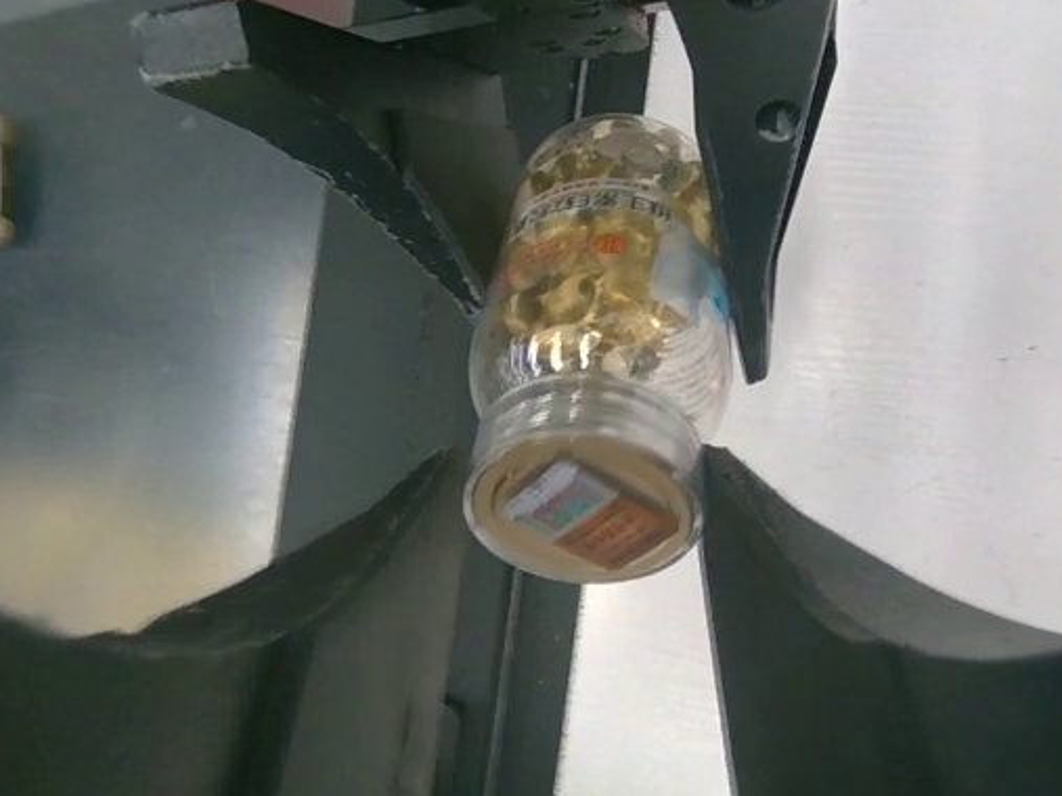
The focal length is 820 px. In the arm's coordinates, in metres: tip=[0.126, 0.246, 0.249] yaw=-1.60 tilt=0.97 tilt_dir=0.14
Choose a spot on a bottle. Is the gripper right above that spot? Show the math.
Bottle: at (602, 332)
Spot straight below the gripper: (581, 469)
Error right in the picture ≈ 0.006 m
Error up in the picture ≈ 0.024 m
Picture right, in the arm's axes = (cos(yaw), sin(yaw)) = (cos(-1.60), sin(-1.60)) = (-0.029, -1.000)
Picture up, in the arm's axes = (-sin(yaw), cos(yaw)) = (1.000, -0.029)
Move = error right · picture right + error up · picture up = 0.006 · (-0.029, -1.000) + 0.024 · (1.000, -0.029) = (0.024, -0.007) m
Goal = tip + move = (0.126, 0.246) + (0.024, -0.007) = (0.150, 0.239) m
Distance to move = √(0.024² + (-0.007)²) = 0.025 m
Lined up (within 0.02 m)? 0.025 ≥ 0.02, so no
